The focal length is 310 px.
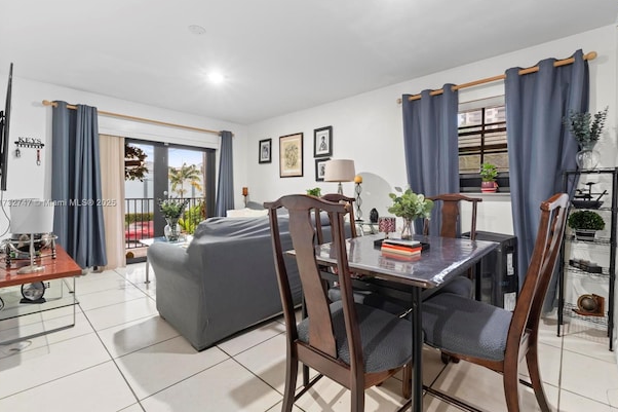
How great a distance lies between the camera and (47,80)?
3.59 metres

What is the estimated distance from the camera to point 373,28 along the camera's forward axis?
244 cm

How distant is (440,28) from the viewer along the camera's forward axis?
2.44m

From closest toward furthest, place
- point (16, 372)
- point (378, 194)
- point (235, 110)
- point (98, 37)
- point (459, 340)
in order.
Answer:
point (459, 340), point (16, 372), point (98, 37), point (378, 194), point (235, 110)

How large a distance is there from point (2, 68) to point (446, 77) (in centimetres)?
468

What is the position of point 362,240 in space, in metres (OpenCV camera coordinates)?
(0.36, 0.23, 2.03)

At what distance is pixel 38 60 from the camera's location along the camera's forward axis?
9.99 feet

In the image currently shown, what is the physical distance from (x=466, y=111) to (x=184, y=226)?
157 inches

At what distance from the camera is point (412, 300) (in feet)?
3.99

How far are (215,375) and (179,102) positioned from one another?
3.81 metres

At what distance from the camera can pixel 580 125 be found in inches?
90.6

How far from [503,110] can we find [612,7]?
1024 mm

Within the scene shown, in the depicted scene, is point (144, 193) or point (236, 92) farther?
point (144, 193)

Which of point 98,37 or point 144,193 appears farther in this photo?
point 144,193

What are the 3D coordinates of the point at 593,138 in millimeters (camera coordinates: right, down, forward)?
(2183, -519, 2305)

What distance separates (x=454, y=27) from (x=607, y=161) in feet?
5.28

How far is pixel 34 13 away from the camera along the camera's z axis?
2.28 m

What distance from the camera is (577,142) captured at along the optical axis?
2.37m

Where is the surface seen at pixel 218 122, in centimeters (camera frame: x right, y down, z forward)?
(-161, -148, 544)

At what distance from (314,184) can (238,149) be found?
192 centimetres

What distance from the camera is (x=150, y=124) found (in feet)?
15.1

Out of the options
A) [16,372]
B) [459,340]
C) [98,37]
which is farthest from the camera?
[98,37]

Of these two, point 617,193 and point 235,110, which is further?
point 235,110
